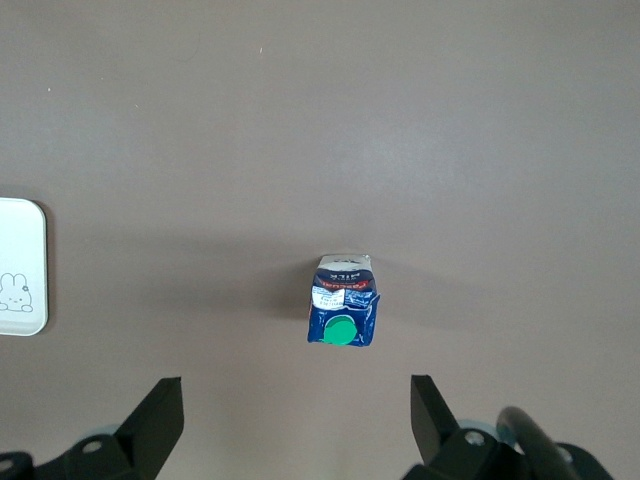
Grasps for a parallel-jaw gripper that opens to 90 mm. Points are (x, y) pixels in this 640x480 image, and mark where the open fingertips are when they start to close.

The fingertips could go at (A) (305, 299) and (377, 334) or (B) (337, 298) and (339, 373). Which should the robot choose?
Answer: A

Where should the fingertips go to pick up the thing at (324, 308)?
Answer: [[302, 306], [383, 314]]

